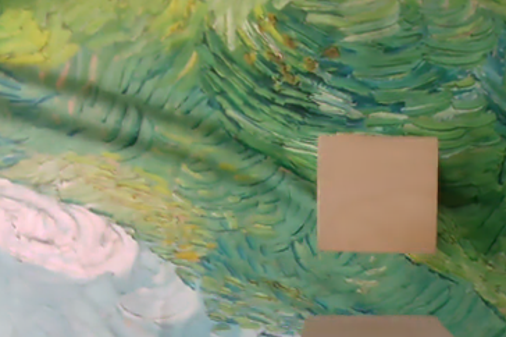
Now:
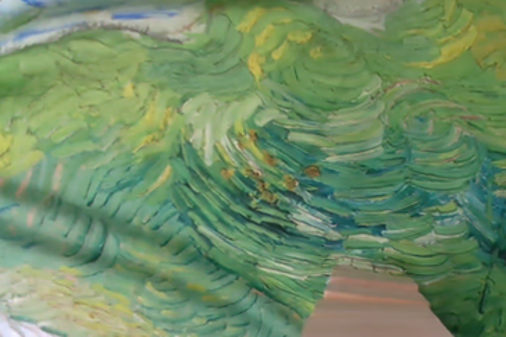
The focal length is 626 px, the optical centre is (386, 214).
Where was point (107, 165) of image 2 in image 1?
[138, 54]
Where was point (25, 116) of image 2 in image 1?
[60, 11]
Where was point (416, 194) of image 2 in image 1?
[433, 70]
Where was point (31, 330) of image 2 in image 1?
[80, 212]
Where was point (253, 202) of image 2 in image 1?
[276, 85]
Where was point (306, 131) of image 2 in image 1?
[323, 12]
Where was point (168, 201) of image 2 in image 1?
[197, 86]
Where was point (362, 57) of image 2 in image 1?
out of view
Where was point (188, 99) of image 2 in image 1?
out of view
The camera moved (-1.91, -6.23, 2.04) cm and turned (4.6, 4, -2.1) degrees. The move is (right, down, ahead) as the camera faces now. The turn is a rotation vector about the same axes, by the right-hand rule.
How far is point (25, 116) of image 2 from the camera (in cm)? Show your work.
Same point in image 1: (60, 11)
Lens distortion: small
Without the rotation = (60, 11) rotated by (-4.6, -4, 2.1) degrees = (18, 46)
Disparity in y = 46 - 116 = -70 px
Pixels from centre = 46 - 214 = -168 px
Depth = (focal length * move down - pixels from centre * move ahead) / disparity = (626 * (-6.23) - (-168) * 2.04) / (-70) = (-3899.98 - (-342.72)) / (-70) = -3557.26 / (-70) = 50.8 cm
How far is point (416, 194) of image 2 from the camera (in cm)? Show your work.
Same point in image 1: (433, 70)
Lens distortion: small
Without the rotation = (433, 70) rotated by (-4.6, -4, 2.1) degrees = (393, 123)
Disparity in y = 123 - 194 = -71 px
Pixels from centre = 123 - 214 = -91 px
Depth = (focal length * move down - pixels from centre * move ahead) / disparity = (626 * (-6.23) - (-91) * 2.04) / (-71) = (-3899.98 - (-185.64)) / (-71) = -3714.34 / (-71) = 52.3 cm
